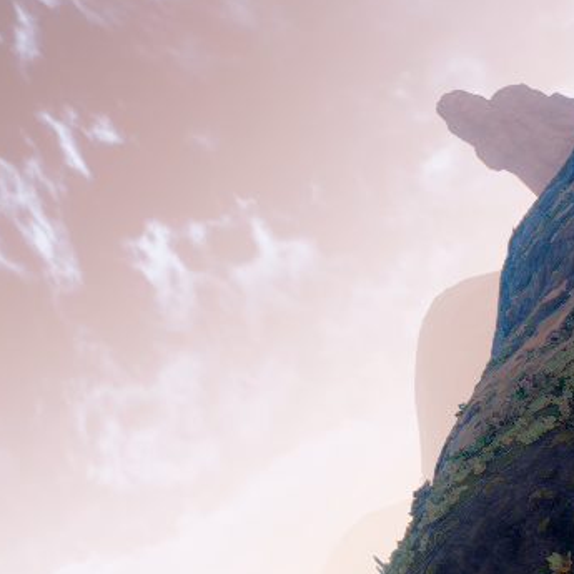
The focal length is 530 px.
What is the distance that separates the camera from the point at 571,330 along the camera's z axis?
92.4 ft

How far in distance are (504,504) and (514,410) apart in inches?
205

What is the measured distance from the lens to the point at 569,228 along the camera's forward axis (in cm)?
4103

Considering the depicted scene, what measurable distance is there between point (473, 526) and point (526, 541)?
1813 mm

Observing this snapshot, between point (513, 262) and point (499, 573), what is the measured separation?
4700 centimetres

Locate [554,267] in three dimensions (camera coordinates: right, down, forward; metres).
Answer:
(17.79, -0.85, 41.04)

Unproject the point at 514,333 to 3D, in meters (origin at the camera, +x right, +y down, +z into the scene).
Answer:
(15.09, 3.66, 39.83)

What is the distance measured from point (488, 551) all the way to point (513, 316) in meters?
33.5

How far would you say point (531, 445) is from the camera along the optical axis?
16.5 meters

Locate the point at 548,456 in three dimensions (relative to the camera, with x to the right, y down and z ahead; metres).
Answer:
(6.84, 4.74, 15.38)

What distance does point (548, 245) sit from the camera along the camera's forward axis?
44.6 meters

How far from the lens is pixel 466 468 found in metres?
18.2

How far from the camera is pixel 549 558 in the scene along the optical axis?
462 inches

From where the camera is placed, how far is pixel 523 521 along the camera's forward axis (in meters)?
13.8

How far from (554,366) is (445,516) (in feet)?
26.3

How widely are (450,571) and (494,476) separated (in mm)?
3293

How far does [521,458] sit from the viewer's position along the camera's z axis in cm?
1616

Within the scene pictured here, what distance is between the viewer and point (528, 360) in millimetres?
29074
